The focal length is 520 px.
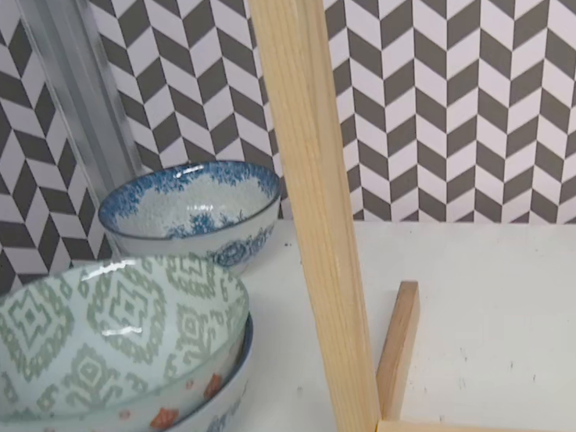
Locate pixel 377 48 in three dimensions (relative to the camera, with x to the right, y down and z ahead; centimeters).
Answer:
(7.6, -12.1, 42.1)

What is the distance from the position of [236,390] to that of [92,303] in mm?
118

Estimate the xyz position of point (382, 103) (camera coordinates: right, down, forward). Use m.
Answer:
(0.083, -0.086, 0.438)

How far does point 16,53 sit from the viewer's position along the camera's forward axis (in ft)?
1.53

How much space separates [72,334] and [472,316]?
24.6 centimetres

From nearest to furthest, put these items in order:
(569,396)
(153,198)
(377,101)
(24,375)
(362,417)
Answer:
(362,417) → (569,396) → (24,375) → (377,101) → (153,198)

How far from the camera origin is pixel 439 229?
1.481 feet

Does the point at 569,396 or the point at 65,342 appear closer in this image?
the point at 569,396

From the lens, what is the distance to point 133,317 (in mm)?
336

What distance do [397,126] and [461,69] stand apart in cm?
6.8

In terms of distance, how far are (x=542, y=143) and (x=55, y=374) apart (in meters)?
0.38

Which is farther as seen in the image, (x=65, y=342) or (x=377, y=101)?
(x=377, y=101)

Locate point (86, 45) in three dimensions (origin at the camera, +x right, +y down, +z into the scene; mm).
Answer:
(-145, -119, 478)

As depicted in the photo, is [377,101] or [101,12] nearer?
[377,101]

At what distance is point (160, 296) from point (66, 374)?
6.1 cm

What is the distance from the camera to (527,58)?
0.39 m

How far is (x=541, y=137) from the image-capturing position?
1.340 feet

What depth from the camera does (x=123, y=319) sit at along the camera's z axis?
1.108 ft

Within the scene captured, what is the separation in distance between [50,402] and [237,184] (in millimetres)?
225

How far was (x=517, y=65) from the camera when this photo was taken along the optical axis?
392 millimetres

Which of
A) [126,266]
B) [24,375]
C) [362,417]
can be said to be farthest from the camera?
[126,266]

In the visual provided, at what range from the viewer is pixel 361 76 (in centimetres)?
43.5

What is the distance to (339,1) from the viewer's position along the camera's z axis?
416 mm
